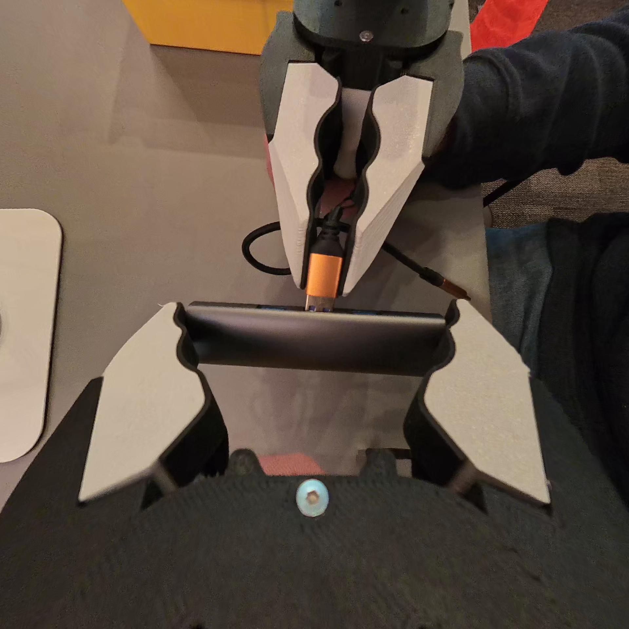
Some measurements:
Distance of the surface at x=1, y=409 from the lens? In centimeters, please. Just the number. 23
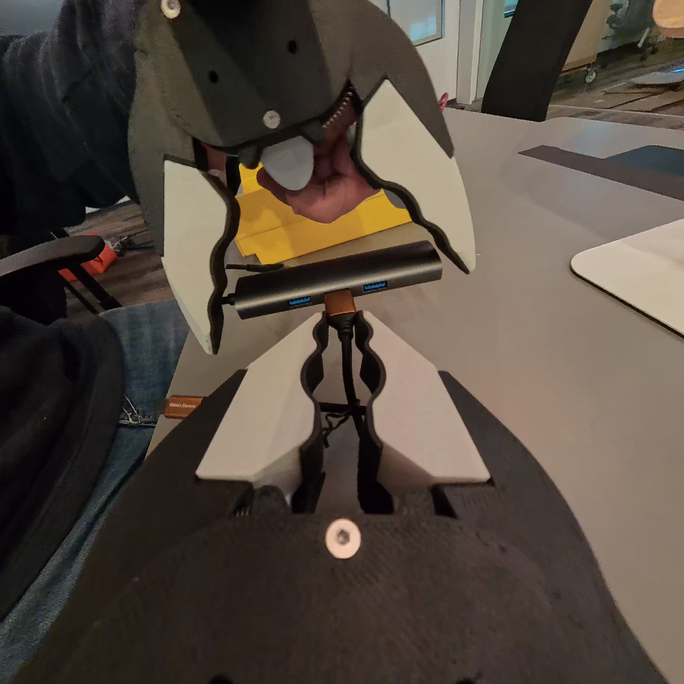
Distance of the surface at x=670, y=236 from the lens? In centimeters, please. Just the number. 27
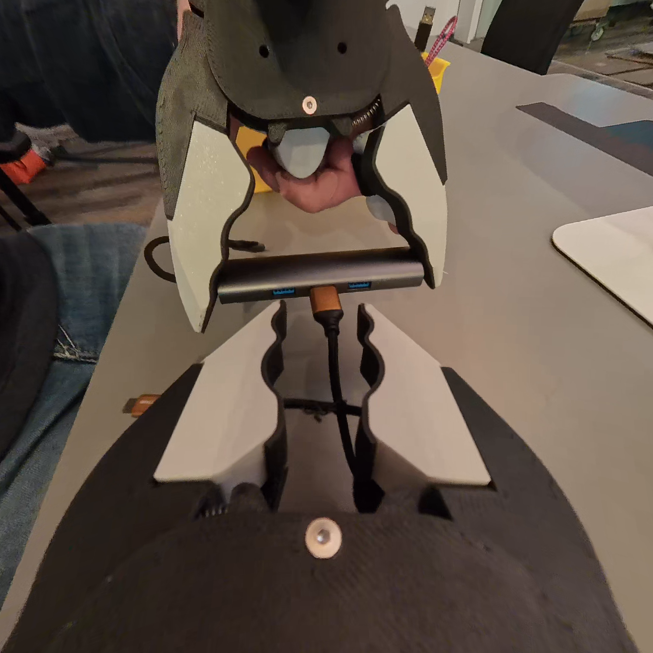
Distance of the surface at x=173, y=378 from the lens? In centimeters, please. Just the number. 22
